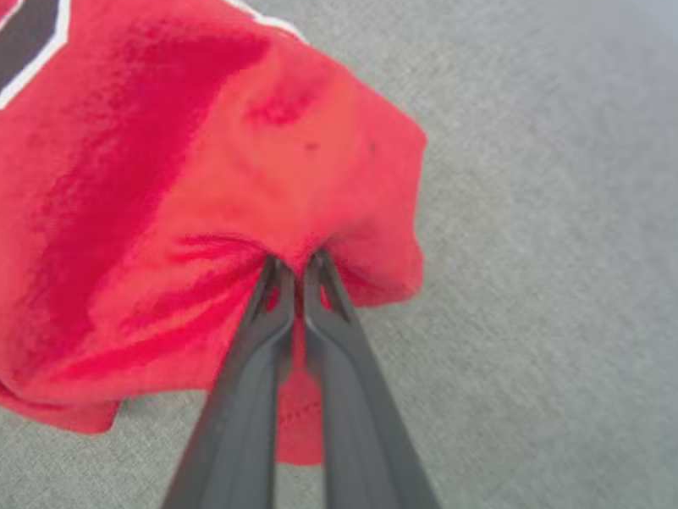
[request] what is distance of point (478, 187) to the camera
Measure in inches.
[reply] 8.1 in
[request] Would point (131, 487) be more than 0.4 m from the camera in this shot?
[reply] no
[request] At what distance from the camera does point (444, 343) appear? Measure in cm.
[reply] 19.1 cm
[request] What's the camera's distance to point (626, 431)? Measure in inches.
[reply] 7.9 in
